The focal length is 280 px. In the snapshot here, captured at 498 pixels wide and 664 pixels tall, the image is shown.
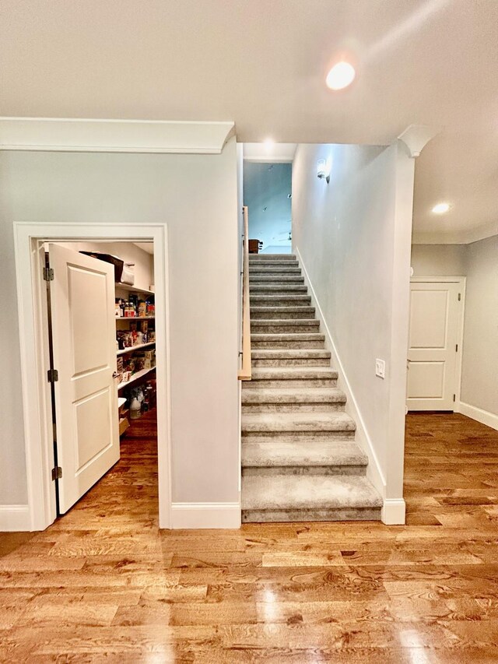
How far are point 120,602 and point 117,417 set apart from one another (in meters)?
1.50

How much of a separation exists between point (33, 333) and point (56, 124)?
1.25m

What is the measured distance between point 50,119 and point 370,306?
237 centimetres

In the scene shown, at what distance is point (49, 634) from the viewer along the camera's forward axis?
124 cm

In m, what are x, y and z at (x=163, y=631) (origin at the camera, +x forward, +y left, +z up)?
(1.25, 0.38, -1.33)

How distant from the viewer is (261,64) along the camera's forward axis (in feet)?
4.14

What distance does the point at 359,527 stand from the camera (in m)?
1.87

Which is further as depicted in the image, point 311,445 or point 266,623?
point 311,445

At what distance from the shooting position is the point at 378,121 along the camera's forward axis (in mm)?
1635

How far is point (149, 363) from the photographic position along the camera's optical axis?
3.98 metres

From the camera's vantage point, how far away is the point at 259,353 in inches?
123

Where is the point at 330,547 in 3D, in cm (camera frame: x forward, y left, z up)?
(170, -49, -131)

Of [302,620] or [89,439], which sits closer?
[302,620]

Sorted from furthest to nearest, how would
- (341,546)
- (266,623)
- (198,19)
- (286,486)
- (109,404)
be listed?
(109,404) > (286,486) > (341,546) > (266,623) > (198,19)

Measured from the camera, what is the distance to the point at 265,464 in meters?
2.15

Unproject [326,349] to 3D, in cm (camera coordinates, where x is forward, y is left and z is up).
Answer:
(324, -89, -21)

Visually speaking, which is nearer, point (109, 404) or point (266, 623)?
point (266, 623)

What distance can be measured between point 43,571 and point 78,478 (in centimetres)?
62

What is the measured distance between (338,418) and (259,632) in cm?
155

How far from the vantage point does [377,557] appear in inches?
64.4

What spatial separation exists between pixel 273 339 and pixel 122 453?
2016mm

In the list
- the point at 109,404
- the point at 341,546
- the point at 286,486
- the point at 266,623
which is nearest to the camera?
the point at 266,623

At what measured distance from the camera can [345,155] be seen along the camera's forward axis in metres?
2.66
